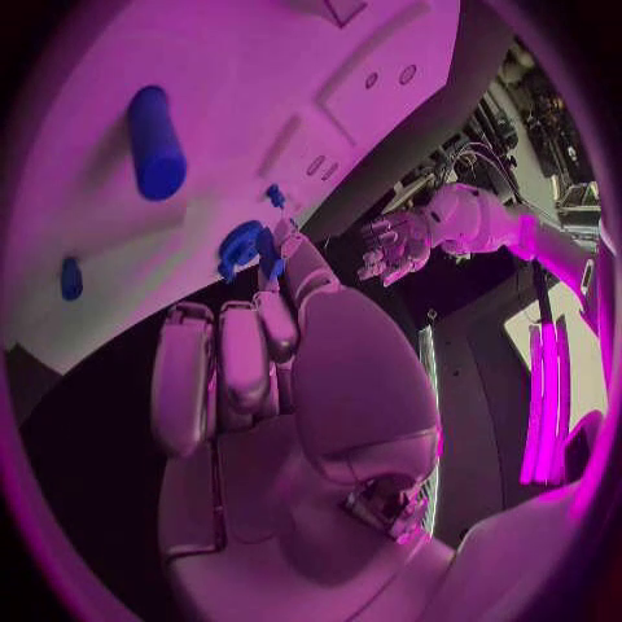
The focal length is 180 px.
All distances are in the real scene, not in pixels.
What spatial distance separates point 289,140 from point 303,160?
0.03m

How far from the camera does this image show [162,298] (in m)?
0.16

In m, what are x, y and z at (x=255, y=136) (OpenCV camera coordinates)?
(-0.035, -0.095, 0.093)

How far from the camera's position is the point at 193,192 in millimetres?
94

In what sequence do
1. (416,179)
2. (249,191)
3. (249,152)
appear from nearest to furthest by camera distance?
(249,152) → (249,191) → (416,179)

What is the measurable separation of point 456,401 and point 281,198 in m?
2.38

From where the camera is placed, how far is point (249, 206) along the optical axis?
15.9 centimetres

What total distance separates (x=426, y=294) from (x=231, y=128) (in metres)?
3.00

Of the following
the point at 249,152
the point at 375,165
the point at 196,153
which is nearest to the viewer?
the point at 196,153

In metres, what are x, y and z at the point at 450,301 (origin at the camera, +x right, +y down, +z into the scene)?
(2.319, -0.114, 2.242)

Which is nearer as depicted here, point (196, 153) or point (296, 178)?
point (196, 153)

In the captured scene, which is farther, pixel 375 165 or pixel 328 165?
pixel 375 165

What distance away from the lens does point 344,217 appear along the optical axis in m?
0.46

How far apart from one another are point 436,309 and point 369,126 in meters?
3.01

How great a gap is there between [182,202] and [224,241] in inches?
3.31

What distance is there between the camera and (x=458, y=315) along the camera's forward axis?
7.075 ft

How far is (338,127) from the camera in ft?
0.41

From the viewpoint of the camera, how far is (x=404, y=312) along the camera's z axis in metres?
2.27

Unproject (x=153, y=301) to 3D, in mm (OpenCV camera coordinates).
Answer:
(-171, -8, 149)

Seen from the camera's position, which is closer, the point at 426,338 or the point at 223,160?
the point at 223,160

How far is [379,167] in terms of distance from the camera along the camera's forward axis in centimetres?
28.1

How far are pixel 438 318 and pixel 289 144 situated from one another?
3172mm

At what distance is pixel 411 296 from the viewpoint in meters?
2.44
